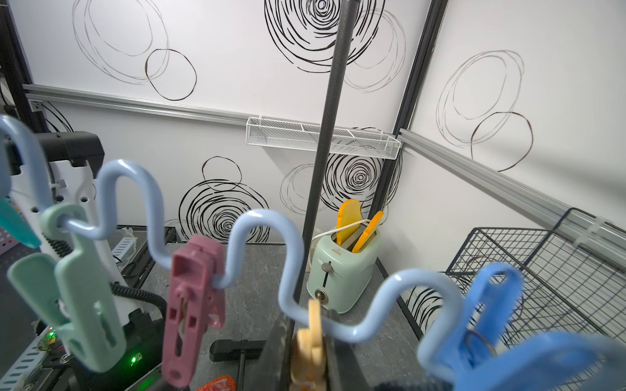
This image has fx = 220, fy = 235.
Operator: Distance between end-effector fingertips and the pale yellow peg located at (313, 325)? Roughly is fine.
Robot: The separation between the fingertips and the pale yellow peg measures 2 cm.
